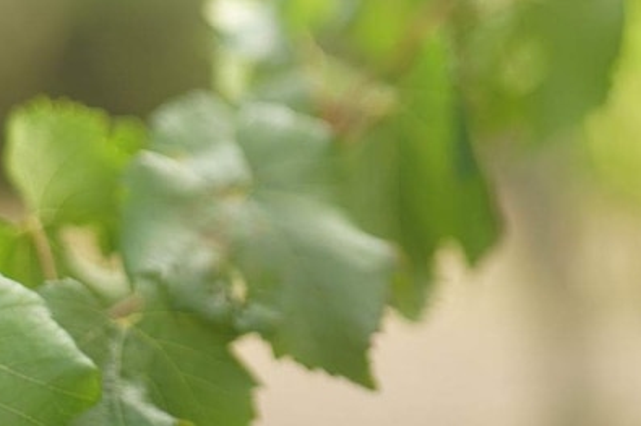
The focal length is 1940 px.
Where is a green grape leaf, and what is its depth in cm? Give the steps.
Position in the image: (257, 230)
Opposite edges: (156, 117), (370, 383)
Span in the image = √((370 − 156)² + (383 − 117)²) = 341 px
Actual span ≈ 10.7 cm
Depth = focal length × actual span ÷ span in the image = 1940 × 10.7 ÷ 341 = 60.9 cm
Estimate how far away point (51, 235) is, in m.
0.625
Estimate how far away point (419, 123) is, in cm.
72.3
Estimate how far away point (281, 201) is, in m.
0.620
